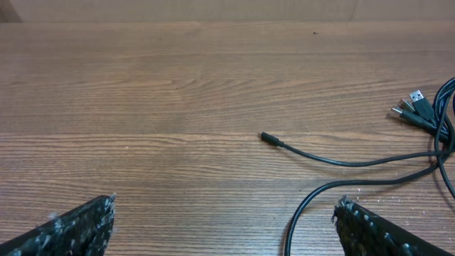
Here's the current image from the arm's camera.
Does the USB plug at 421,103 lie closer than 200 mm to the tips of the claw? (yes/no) No
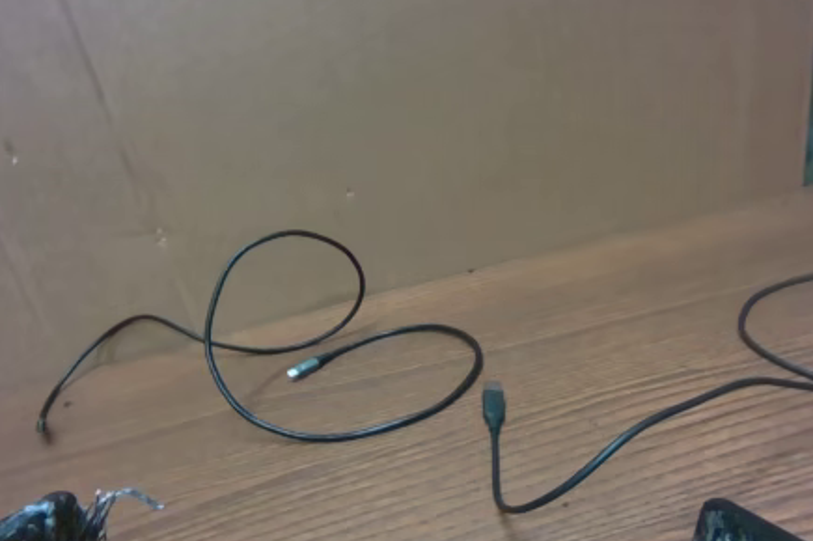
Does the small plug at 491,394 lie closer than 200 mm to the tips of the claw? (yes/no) No
